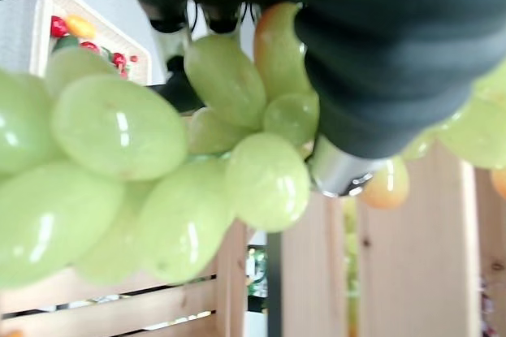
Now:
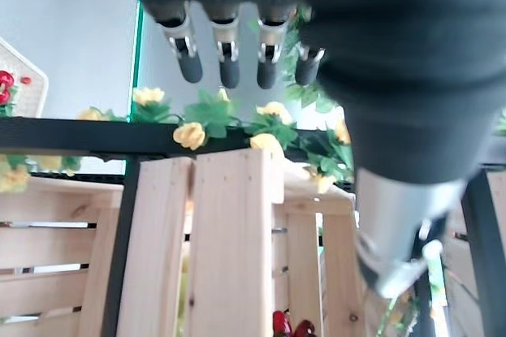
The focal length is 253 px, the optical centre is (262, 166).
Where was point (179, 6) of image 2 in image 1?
on the gripper
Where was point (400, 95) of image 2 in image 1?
on the gripper
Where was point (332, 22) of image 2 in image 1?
on the gripper
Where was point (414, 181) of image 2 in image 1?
on the gripper
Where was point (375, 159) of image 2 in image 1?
on the gripper
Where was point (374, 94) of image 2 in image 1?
on the gripper
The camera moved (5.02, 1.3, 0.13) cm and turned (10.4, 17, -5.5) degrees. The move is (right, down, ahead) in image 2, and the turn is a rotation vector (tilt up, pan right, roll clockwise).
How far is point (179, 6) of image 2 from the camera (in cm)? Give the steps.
In image 1: it moves with the camera, so can't triangulate
Depth by eye ≈ 9.6 cm
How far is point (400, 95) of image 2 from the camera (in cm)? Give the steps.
In image 1: it moves with the camera, so can't triangulate
Depth by eye ≈ 6.6 cm
